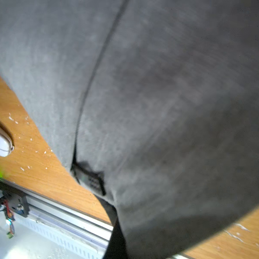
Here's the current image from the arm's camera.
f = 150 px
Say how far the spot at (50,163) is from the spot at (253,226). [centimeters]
A string stretched from the spot at (50,163) to the spot at (253,226) would measure 31.4 centimeters.
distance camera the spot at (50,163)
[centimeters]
From the lens, the spot at (50,163) is about 27.3 centimeters away.
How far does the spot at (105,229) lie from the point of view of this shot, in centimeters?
From the lens, the spot at (105,229) is about 27.4 centimeters away.
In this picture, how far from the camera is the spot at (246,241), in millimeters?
The spot at (246,241) has a depth from the camera of 179 millimeters.
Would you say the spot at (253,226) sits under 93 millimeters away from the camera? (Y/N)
N
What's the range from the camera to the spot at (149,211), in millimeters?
The distance from the camera to the spot at (149,211) is 82 millimeters.
